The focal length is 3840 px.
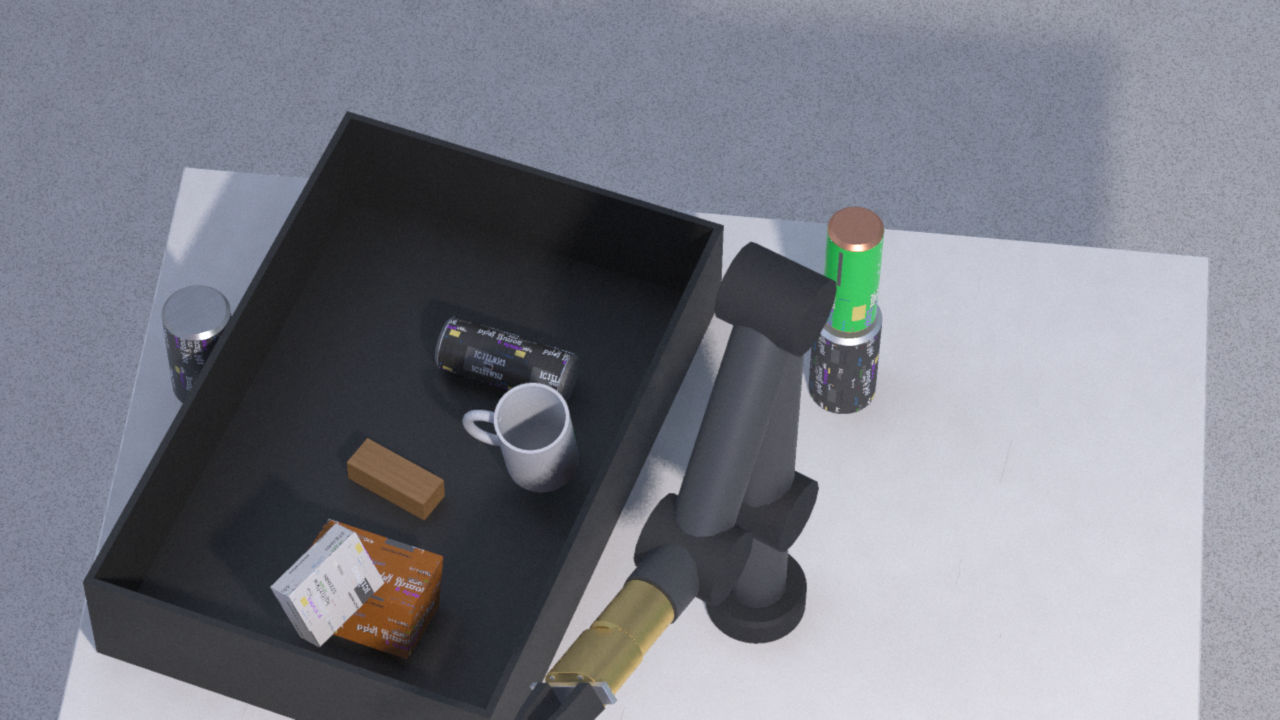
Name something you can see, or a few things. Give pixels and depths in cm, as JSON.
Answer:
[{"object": "box", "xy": [327, 584], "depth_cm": 347.5}, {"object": "block", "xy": [395, 479], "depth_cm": 366.6}]

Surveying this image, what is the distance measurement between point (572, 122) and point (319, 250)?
1.16 meters

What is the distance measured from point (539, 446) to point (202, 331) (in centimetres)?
33.9

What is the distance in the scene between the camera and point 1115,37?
505.6 cm

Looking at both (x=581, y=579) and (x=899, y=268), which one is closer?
(x=581, y=579)

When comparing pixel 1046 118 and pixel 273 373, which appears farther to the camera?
pixel 1046 118

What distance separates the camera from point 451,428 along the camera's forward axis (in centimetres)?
373.5

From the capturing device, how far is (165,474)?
3.60 metres

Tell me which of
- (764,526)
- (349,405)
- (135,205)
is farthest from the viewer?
(135,205)

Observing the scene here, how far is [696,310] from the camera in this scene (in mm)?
3734

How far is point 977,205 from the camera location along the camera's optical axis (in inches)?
192.36

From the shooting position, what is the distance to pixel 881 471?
3712 mm

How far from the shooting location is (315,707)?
3508 mm

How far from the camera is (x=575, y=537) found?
11.547 feet

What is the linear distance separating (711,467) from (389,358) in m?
0.60

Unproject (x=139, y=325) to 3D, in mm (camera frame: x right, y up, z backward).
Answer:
(-621, 43, -4762)

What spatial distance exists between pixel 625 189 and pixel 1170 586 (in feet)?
4.70

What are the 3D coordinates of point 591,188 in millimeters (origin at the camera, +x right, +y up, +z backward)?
(-48, 168, -3764)
